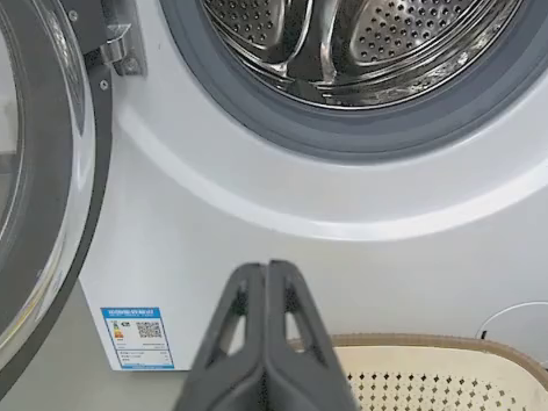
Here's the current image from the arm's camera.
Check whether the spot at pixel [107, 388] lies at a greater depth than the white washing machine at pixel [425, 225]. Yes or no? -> Yes
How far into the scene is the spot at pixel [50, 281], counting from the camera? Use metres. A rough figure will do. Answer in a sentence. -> The depth of the spot at pixel [50, 281] is 0.33 metres.
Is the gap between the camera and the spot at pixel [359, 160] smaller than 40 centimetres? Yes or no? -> No
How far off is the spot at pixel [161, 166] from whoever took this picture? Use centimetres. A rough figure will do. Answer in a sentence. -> Looking through the camera, the spot at pixel [161, 166] is about 53 centimetres away.
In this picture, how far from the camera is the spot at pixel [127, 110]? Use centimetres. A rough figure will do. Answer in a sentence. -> From the lens, the spot at pixel [127, 110] is about 51 centimetres away.
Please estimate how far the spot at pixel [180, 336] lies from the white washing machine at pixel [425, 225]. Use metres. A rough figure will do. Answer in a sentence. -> A string stretched from the spot at pixel [180, 336] to the white washing machine at pixel [425, 225] would measure 0.31 metres.
